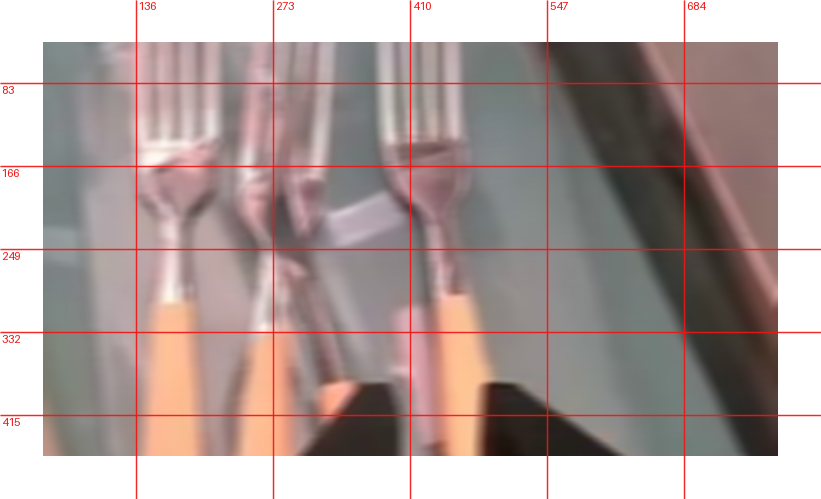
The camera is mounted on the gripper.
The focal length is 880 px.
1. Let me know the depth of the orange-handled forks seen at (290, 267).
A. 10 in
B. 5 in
A
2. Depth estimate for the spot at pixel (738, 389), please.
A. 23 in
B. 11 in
B
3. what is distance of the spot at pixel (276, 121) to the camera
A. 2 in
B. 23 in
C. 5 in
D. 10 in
D
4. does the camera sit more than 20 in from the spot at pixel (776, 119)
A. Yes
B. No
B
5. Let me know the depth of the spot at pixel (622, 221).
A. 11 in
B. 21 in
A
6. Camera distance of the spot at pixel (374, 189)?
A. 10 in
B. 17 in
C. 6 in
A
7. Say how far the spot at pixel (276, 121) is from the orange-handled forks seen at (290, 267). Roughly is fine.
2 in.
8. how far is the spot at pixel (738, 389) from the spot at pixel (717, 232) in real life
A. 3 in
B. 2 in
B
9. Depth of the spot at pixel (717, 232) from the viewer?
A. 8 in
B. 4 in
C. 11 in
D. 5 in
C
